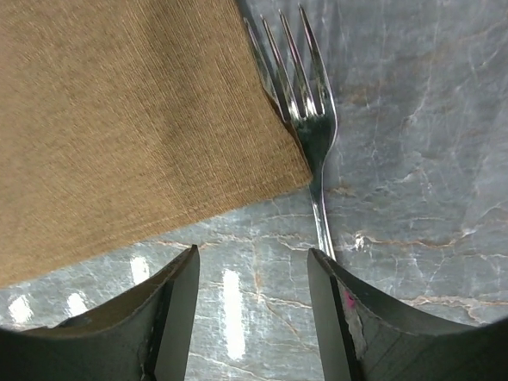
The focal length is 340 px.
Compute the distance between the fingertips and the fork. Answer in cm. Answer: About 6.3 centimetres.
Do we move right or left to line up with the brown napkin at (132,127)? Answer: Going by the photo, left.
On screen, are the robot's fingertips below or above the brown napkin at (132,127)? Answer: The robot's fingertips appear below the brown napkin at (132,127) in the picture.
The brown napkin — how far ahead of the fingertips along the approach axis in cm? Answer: 5.7 centimetres along the approach axis.
